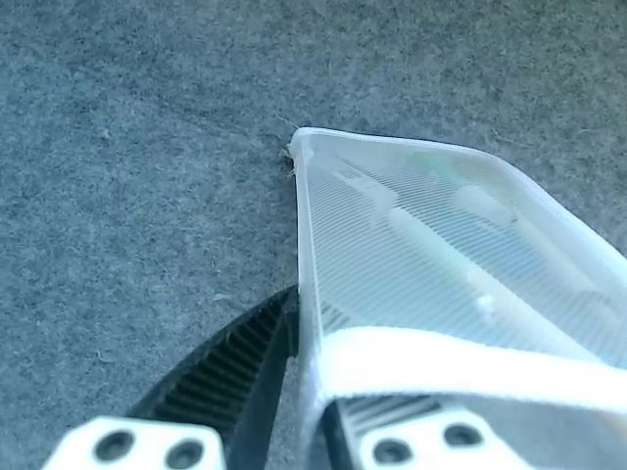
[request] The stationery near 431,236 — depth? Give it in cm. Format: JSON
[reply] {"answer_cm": 22.1}
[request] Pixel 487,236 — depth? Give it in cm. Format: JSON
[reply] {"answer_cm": 23.2}
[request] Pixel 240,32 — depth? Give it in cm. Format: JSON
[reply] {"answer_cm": 28.2}
